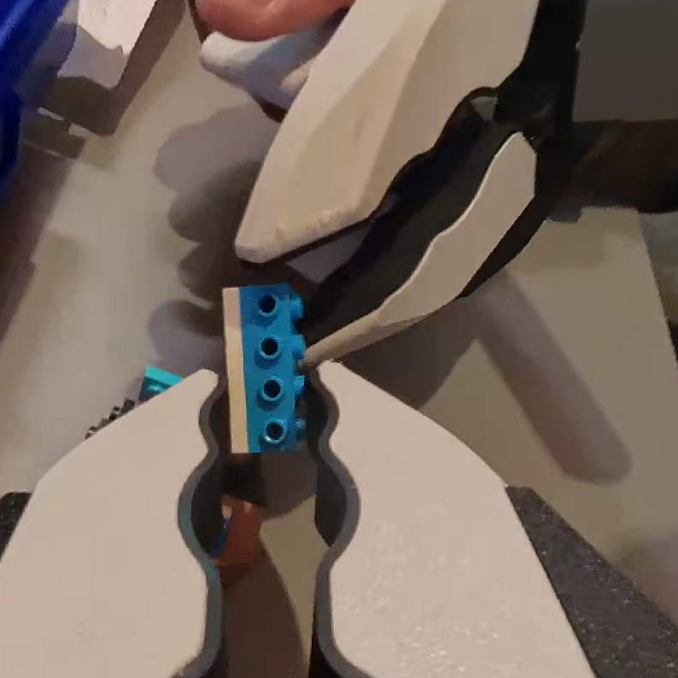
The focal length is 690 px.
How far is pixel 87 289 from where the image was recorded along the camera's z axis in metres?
0.207

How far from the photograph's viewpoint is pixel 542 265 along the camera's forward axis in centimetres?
31.9

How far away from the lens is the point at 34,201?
0.720ft

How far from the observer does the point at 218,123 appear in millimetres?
282

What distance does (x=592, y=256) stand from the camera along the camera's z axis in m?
0.340

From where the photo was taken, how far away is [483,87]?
0.154 m

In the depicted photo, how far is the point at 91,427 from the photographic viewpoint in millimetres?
169

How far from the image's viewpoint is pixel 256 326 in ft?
0.436

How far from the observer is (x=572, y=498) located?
0.789ft
